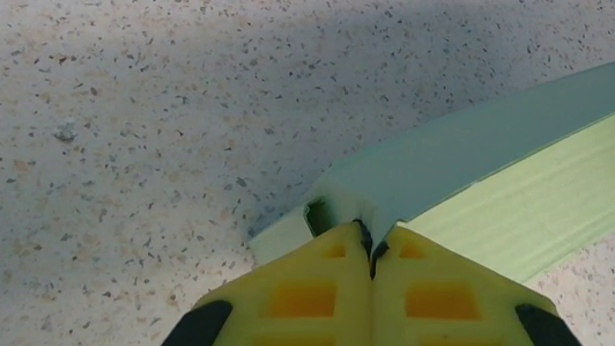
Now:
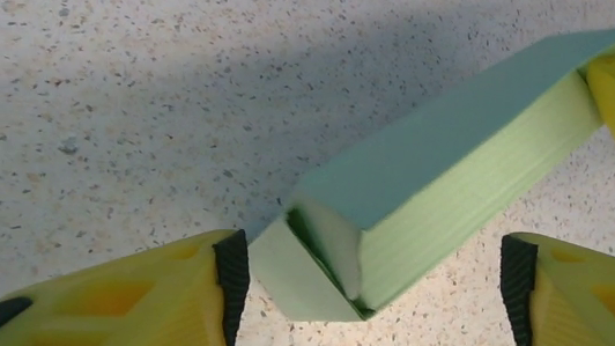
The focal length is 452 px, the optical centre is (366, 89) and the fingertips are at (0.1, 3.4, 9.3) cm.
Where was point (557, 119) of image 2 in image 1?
out of view
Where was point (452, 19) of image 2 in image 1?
[511, 27]
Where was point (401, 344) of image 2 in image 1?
out of view
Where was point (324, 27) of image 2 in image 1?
[367, 23]
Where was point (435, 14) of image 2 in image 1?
[492, 21]
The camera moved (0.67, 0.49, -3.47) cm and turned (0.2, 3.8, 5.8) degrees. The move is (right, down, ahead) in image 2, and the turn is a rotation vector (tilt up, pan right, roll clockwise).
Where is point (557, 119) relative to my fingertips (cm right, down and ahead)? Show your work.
In image 1: out of view, so can't triangulate
Depth ≈ 18.0 cm
Right of the camera = (x - centre x) × depth / focal length = (557 - 366) × 18.0 / 452 = 7.6 cm
Down from the camera = (y - centre y) × depth / focal length = (119 - 89) × 18.0 / 452 = 1.2 cm
Offset = (right, down, depth) - fingertips = (7.6, 1.2, 18.0) - (0.1, 3.4, 9.3) = (7.5, -2.2, 8.7) cm
Would the fingertips close on that exact spot? no
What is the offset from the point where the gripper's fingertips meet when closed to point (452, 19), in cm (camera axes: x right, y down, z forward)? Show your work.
In image 1: (511, 27)
Lens distortion: small
Corrected for the turn = (511, 27) rotated by (-0.2, -3.8, -5.8) degrees = (472, 17)
Shift in x = 472 - 452 = 20 px
Pixels from centre = 472 - 366 = 106 px
Depth = (focal length × move right - pixels from centre × move ahead) / shift = (452 × 0.67 - 106 × (-3.47)) / 20 = (302.84 - (-367.82)) / 20 = 670.66 / 20 = 33.5 cm
Right of the camera = (x - centre x) × depth / focal length = (452 - 366) × 33.5 / 452 = 6.4 cm
Down from the camera = (y - centre y) × depth / focal length = (19 - 89) × 33.5 / 452 = -5.2 cm
Offset = (right, down, depth) - fingertips = (6.4, -5.2, 33.5) - (0.1, 3.4, 9.3) = (6.3, -8.6, 24.2) cm
Would the fingertips close on that exact spot? no
